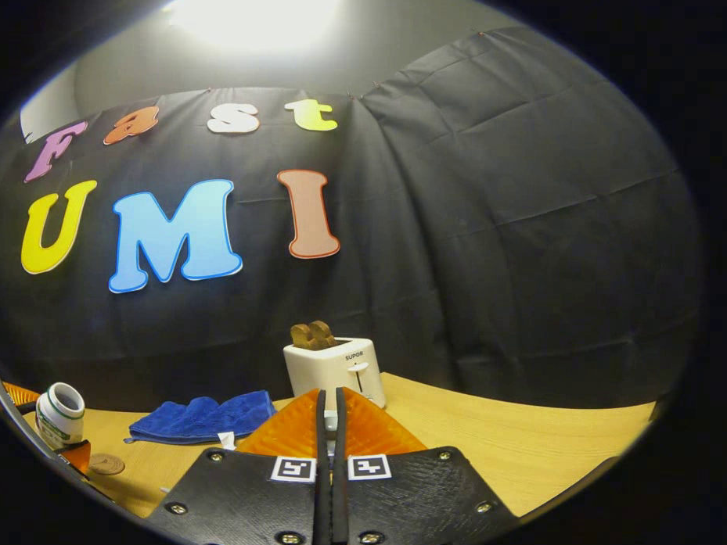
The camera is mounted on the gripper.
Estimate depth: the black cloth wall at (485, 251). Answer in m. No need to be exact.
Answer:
0.51 meters
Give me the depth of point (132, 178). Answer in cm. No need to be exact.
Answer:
45 centimeters
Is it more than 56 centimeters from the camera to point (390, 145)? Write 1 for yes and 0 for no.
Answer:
1
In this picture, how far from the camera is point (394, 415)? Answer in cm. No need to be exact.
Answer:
36 centimeters
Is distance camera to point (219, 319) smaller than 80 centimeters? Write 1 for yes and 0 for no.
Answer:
1
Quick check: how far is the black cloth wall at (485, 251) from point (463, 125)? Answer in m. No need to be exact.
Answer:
0.39 meters
